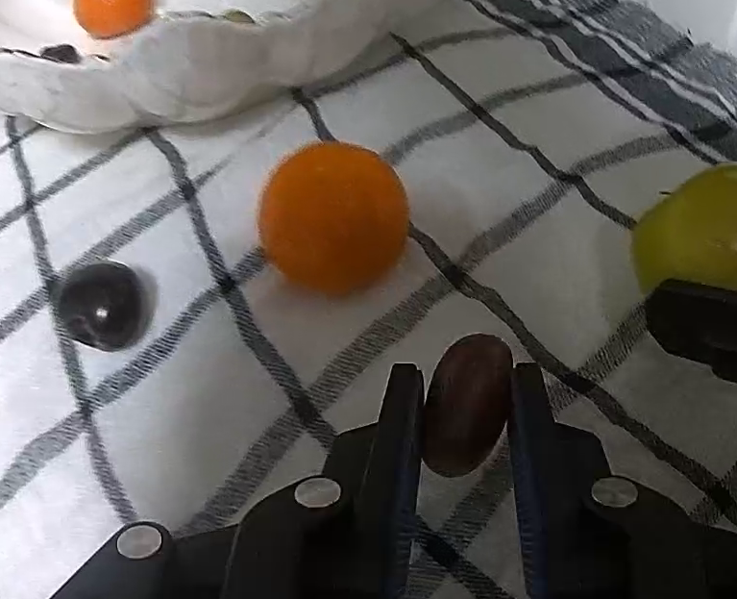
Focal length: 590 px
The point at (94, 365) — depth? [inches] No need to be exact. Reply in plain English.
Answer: Looking through the camera, the point at (94, 365) is about 7 inches away.
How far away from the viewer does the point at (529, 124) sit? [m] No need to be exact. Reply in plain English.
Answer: The distance from the camera to the point at (529, 124) is 0.22 metres.
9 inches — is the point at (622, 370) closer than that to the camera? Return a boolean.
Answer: true
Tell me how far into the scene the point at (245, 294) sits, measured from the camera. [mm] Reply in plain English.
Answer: The distance from the camera to the point at (245, 294) is 182 millimetres.
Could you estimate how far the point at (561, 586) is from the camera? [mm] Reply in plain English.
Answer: The distance from the camera to the point at (561, 586) is 65 millimetres.
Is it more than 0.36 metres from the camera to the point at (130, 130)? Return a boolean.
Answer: false
